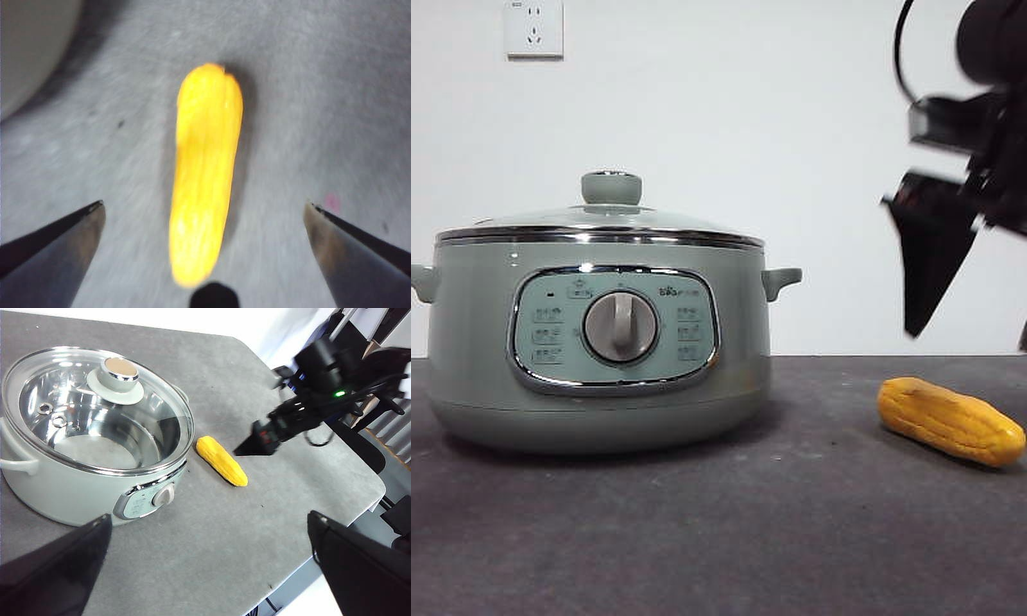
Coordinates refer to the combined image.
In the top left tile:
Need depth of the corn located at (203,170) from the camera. I'd say 6.8 in.
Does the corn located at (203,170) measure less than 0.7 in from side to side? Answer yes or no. no
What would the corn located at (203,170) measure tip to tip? Approximately 5.4 in.
